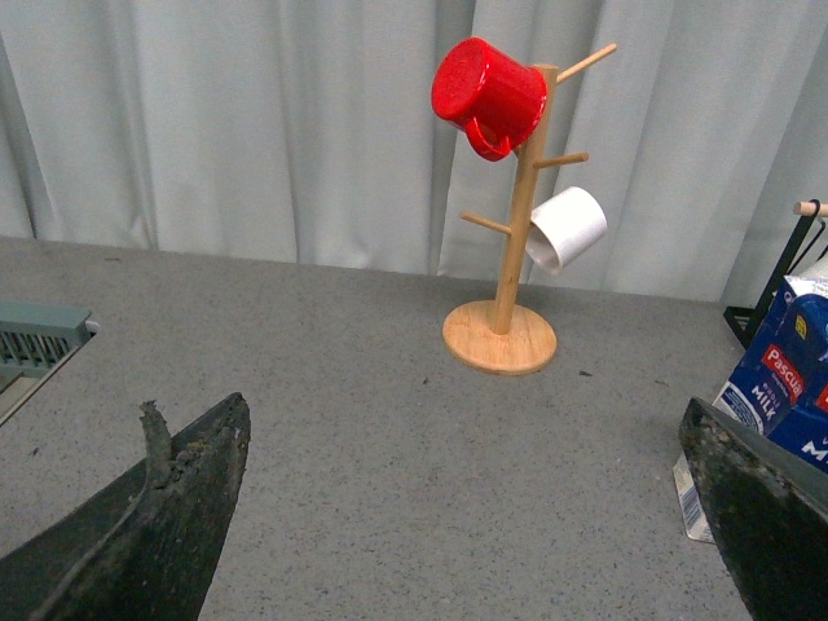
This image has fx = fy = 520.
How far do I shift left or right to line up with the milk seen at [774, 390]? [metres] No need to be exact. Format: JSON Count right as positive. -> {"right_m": 0.23}
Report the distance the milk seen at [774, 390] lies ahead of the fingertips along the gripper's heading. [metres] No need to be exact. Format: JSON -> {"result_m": 0.19}
